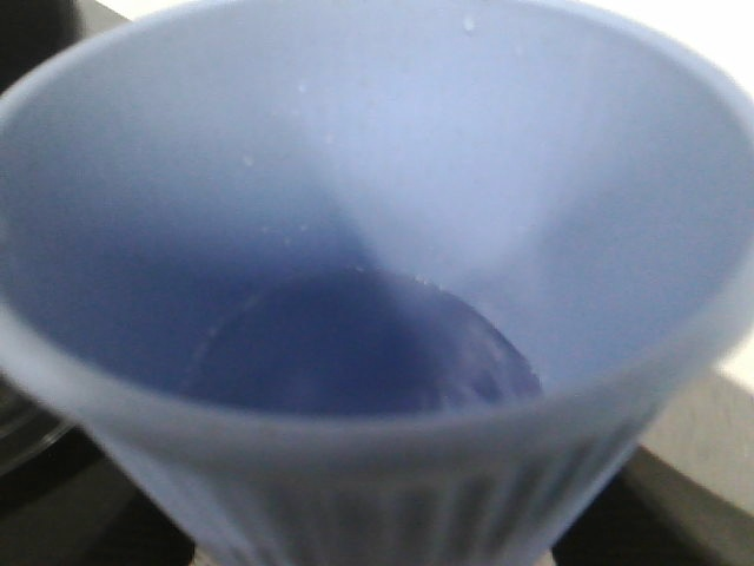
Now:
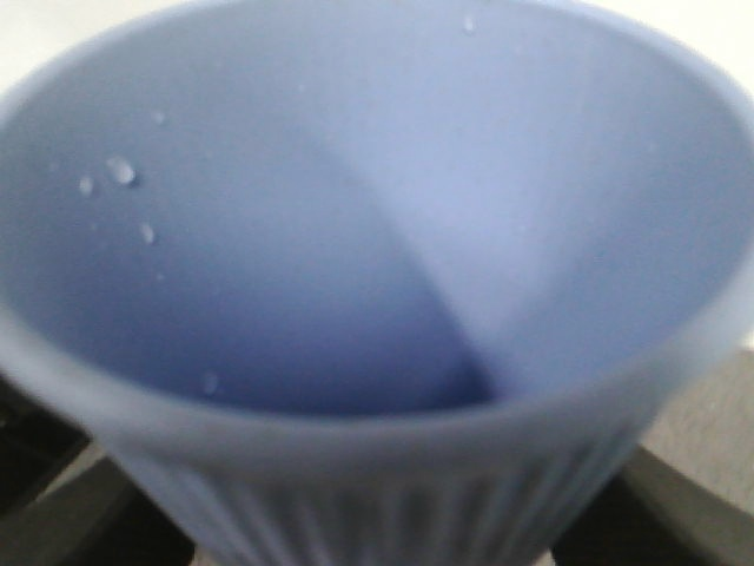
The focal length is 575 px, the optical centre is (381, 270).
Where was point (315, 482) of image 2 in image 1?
on the gripper
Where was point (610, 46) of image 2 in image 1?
moved
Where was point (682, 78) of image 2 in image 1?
moved
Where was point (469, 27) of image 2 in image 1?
moved
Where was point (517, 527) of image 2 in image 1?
on the gripper
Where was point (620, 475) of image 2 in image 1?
on the gripper
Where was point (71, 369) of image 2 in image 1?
on the gripper
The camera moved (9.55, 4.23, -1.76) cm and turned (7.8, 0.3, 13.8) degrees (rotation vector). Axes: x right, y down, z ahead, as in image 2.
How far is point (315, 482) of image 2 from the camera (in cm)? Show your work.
Match in image 1: it moves with the camera, so can't triangulate
Depth ≈ 5.0 cm
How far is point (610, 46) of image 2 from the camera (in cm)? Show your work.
Match in image 1: it moved, so can't triangulate
Depth ≈ 9.4 cm
